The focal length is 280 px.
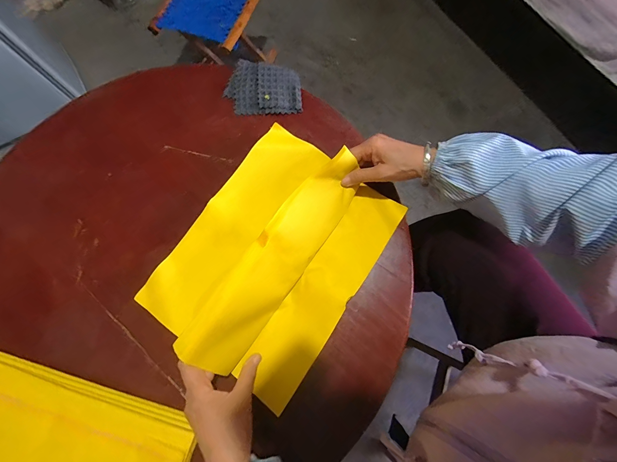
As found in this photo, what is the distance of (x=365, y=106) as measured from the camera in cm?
115.4

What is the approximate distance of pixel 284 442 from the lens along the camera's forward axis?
37.8cm

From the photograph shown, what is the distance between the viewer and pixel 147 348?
16.41 inches

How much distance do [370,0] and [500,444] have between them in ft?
5.702

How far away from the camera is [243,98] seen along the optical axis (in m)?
0.517

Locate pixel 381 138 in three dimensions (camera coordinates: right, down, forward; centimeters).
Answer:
(10.7, -13.6, 40.9)

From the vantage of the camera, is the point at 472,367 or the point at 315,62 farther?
the point at 315,62

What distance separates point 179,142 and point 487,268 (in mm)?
554

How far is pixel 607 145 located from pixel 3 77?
2097 millimetres

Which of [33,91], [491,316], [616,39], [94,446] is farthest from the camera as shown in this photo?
[33,91]

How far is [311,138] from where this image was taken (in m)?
0.516

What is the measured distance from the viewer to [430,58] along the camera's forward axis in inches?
52.25

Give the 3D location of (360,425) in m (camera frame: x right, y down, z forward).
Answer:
(0.073, 0.274, 0.393)

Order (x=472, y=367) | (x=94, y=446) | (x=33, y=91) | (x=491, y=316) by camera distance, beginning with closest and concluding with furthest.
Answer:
(x=472, y=367)
(x=94, y=446)
(x=491, y=316)
(x=33, y=91)

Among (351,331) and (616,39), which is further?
(616,39)

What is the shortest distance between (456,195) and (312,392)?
344 mm

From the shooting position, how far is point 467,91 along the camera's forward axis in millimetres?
1212

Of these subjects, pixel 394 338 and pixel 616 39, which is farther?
pixel 616 39

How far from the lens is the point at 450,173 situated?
37.2cm

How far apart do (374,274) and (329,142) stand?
0.827 ft

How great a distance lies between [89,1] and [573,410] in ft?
6.867

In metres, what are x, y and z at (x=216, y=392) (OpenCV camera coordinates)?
(-0.106, 0.187, 0.323)

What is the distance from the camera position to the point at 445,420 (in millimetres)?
268
